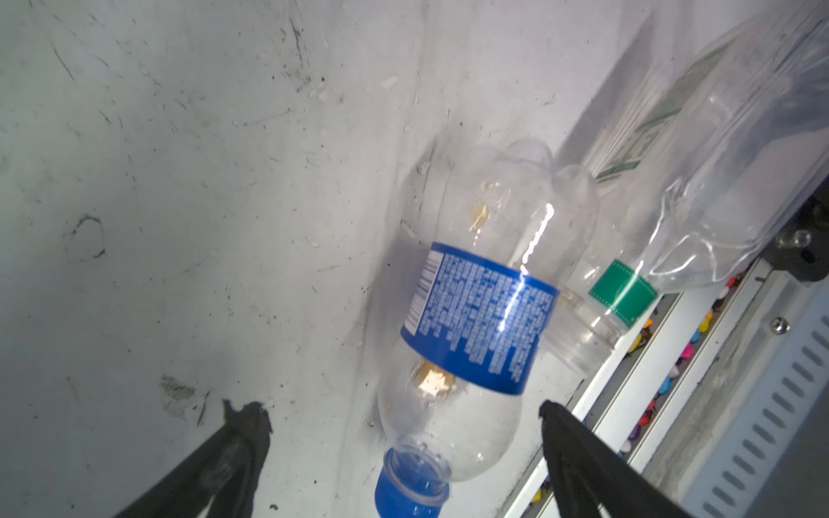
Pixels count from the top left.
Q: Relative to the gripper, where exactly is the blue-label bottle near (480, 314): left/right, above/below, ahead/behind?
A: For the tool tip to get to the blue-label bottle near (480, 314), move it 2.6 cm to the right, 2.3 cm up and 2.2 cm forward.
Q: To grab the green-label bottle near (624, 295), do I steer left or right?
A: Measured against the claw, the green-label bottle near (624, 295) lies right.
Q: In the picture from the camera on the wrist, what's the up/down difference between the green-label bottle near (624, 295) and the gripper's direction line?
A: In the gripper frame, the vertical correction needed to align with the green-label bottle near (624, 295) is 1.7 cm up.
